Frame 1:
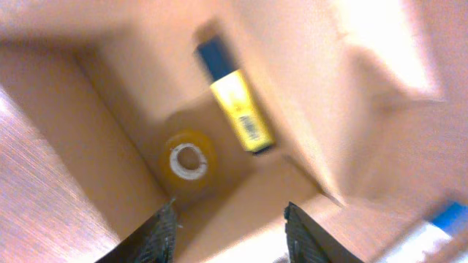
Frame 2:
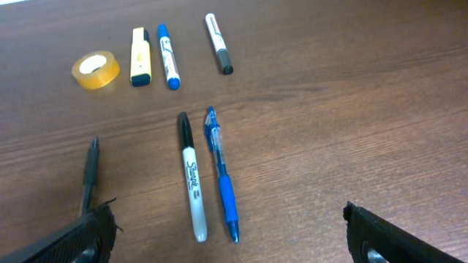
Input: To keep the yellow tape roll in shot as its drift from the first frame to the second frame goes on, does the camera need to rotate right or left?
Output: left
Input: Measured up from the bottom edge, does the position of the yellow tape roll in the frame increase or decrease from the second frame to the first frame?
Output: decrease
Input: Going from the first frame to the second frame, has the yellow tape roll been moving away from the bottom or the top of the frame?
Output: the bottom
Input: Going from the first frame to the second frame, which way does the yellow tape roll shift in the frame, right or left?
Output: left
